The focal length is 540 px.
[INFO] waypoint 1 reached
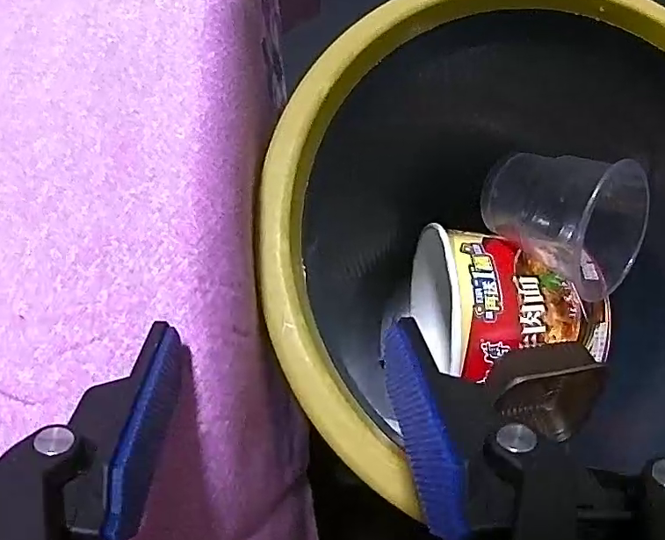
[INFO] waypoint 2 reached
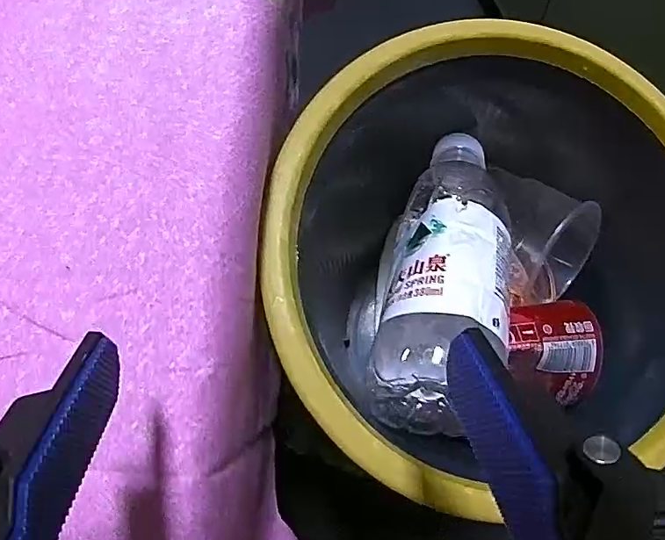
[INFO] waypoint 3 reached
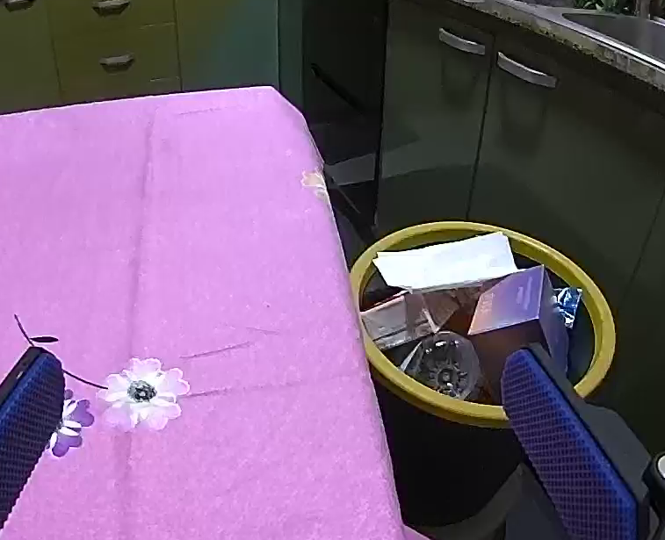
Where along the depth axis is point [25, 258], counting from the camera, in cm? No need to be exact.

39 cm

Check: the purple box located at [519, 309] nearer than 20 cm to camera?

no

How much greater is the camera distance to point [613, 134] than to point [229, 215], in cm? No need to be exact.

17 cm

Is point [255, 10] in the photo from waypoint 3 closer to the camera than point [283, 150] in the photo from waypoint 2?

no

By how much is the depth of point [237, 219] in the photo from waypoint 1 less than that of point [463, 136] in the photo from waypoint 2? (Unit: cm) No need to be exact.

13 cm

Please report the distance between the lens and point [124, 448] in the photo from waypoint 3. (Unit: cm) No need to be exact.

27 cm

